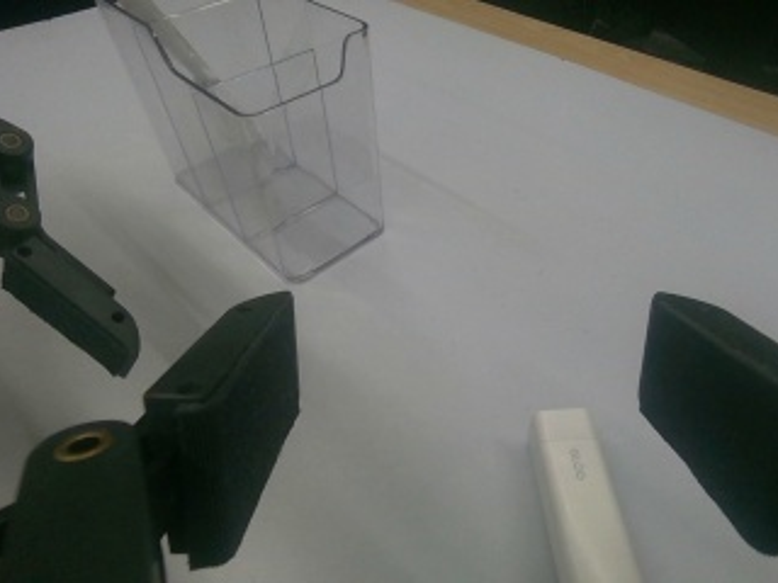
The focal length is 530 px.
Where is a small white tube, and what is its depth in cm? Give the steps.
Position in the image: (589, 545)
Opposite edges: (546, 508), (612, 490)
Size in the image = √((612 − 546)² + (508 − 490)²) = 68 px
True size ≈ 2.0 cm
Depth = focal length × true size ÷ size in the image = 530 × 2.0 ÷ 68 = 15.6 cm
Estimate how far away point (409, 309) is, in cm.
23.8
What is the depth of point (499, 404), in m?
0.203
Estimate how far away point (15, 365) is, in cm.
22.0
